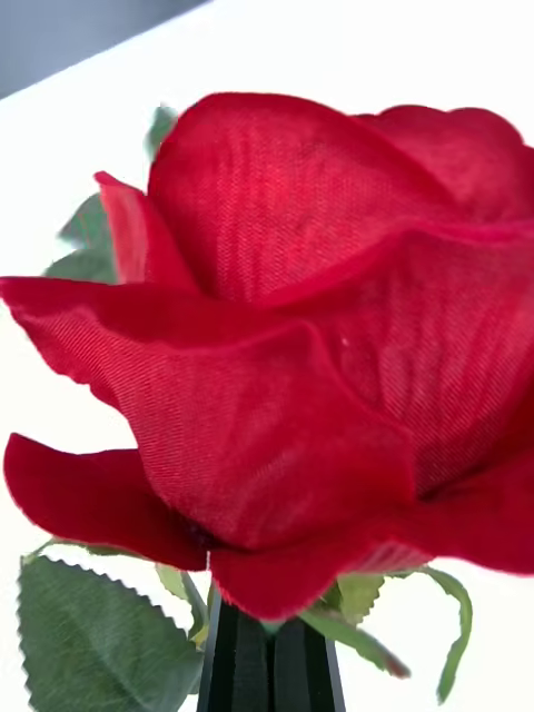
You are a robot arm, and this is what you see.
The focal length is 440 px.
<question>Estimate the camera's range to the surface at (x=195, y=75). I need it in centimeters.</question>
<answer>about 24.9 centimeters</answer>
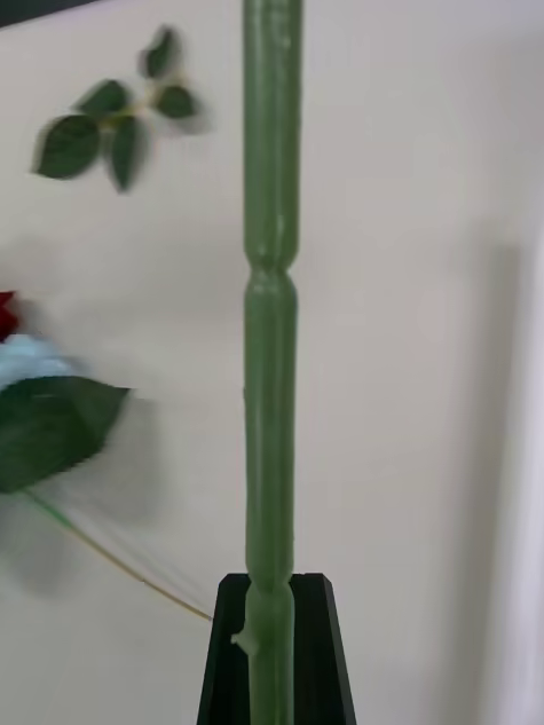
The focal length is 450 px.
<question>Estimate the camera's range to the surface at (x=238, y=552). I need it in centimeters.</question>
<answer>about 29.6 centimeters</answer>
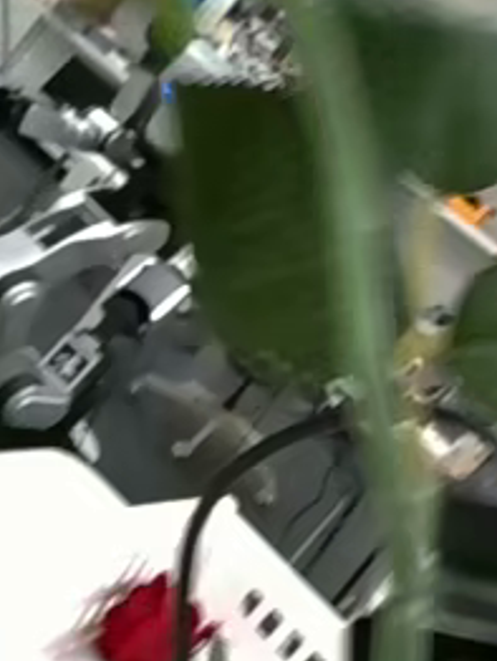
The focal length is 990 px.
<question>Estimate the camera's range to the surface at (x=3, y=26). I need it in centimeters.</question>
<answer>about 661.0 centimeters</answer>
